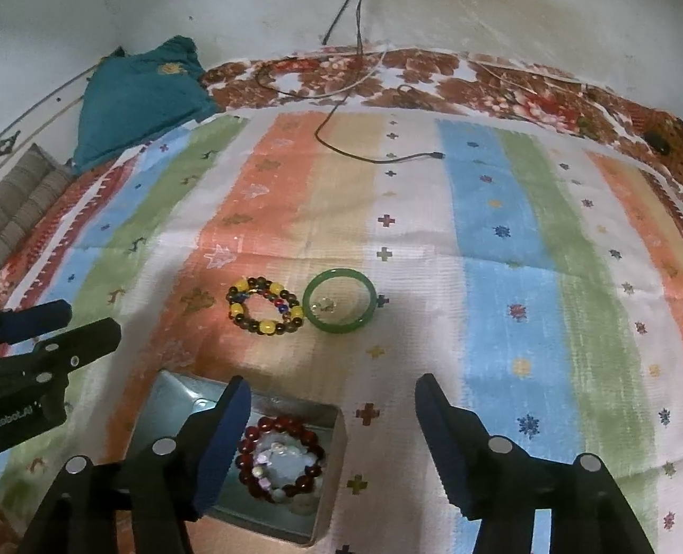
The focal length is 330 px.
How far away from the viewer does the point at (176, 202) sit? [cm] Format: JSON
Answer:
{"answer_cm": 45}
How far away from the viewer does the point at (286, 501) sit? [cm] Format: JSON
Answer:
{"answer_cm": 20}
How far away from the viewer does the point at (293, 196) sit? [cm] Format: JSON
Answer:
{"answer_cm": 43}
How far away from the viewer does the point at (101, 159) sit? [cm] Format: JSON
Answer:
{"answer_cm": 61}
